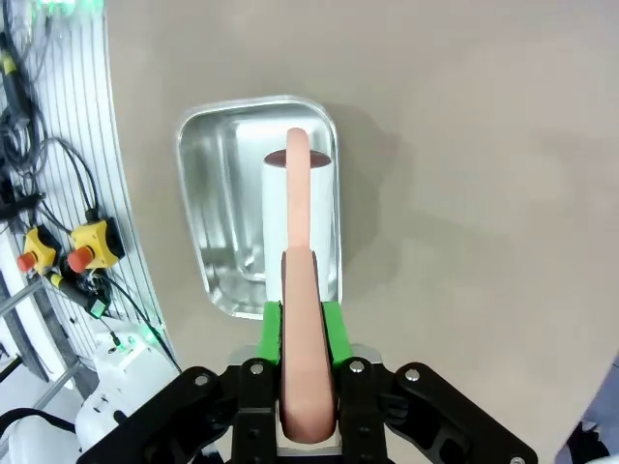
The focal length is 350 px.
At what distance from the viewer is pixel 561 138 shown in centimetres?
23.8

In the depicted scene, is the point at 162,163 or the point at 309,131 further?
the point at 162,163

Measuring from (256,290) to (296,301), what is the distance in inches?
8.01

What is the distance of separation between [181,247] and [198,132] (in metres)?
0.15

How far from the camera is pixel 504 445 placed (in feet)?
0.25

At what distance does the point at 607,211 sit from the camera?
9.80 inches

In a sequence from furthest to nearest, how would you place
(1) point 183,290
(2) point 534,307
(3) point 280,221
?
1. (1) point 183,290
2. (2) point 534,307
3. (3) point 280,221

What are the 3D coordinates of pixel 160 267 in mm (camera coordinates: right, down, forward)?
(-178, 34, 390)

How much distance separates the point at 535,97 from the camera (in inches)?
9.09

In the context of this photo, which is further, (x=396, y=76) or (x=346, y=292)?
(x=346, y=292)

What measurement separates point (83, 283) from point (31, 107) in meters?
0.38

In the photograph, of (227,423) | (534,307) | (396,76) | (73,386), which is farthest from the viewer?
(73,386)

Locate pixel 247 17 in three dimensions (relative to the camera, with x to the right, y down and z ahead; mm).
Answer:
(-55, -190, 258)

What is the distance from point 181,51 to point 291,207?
0.22m

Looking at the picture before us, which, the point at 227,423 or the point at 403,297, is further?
the point at 403,297

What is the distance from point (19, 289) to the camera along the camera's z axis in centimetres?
68.3

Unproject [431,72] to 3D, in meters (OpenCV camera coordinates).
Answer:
(0.096, -0.132, 0.246)

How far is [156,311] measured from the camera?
0.63 meters

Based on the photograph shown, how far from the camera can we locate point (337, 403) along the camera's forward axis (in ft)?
0.36

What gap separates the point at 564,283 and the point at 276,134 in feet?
1.04

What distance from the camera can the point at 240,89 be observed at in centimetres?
28.6

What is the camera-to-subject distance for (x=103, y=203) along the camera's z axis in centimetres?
56.1

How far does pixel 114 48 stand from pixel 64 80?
0.32 meters
